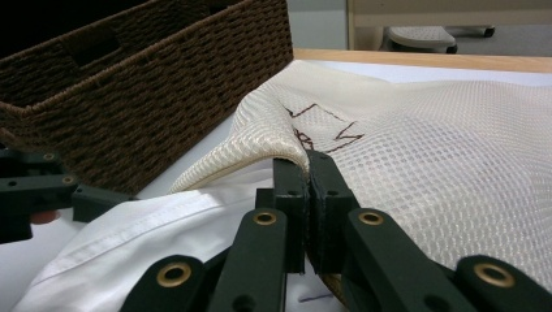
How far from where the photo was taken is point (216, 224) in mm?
127

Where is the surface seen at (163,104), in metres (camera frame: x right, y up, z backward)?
(-0.117, 0.055, -0.297)

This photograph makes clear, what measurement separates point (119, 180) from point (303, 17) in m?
1.371

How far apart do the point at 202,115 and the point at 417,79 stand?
0.281m

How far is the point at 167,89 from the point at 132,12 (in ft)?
0.946

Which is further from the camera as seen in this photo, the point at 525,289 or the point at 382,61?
the point at 382,61

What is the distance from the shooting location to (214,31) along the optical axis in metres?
0.328

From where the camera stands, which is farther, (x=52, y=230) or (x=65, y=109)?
(x=52, y=230)

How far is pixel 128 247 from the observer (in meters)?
0.111

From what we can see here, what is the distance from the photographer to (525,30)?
156.6cm

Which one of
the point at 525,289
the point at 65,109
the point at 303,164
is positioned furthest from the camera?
the point at 65,109

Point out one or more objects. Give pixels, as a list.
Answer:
- mesh bag (444, 161)

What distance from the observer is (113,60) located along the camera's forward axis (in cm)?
48.2

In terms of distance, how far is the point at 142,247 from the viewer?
4.42 inches

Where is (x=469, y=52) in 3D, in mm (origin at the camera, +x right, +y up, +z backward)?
(1039, 557, -1496)

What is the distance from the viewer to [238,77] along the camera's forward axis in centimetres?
38.1

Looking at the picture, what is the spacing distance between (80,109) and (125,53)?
0.310 metres

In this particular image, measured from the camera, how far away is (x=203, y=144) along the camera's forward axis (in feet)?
1.127
